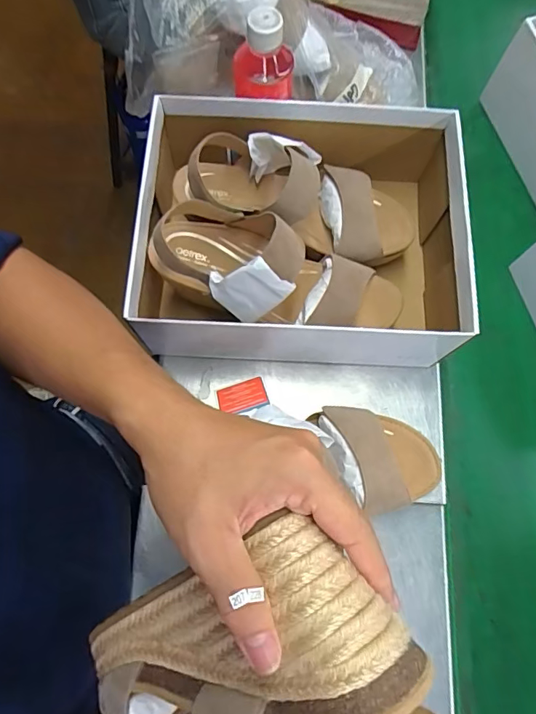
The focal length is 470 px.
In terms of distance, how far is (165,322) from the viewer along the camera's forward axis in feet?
1.276

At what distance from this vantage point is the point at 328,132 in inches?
19.13

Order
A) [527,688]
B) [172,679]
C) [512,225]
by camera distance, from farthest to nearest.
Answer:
1. [512,225]
2. [527,688]
3. [172,679]

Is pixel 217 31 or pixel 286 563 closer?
pixel 286 563

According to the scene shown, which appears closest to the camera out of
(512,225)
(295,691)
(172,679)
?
(295,691)

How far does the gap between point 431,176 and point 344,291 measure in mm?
198

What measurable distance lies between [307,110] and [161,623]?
1.469 ft

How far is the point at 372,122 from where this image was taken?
470 mm

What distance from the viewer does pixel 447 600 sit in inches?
17.00

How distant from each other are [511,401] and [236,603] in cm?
43.3

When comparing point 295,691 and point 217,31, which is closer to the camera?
point 295,691

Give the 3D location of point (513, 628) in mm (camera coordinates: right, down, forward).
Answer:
(231, 255, 446)

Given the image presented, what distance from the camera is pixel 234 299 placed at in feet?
1.343

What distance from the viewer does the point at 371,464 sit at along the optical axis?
39.7cm

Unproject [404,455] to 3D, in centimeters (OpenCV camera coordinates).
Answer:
(12.3, 8.9, 42.6)

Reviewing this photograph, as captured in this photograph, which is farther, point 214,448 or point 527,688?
point 527,688

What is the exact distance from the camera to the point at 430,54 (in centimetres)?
63.2

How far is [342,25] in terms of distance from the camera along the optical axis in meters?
0.553

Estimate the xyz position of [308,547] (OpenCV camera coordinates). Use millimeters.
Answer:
(17, 82, 203)

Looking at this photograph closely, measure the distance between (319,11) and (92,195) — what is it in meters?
1.204

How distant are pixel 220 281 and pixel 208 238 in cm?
6.9

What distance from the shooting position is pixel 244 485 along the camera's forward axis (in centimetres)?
20.9

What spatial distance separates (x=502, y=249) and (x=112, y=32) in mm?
817
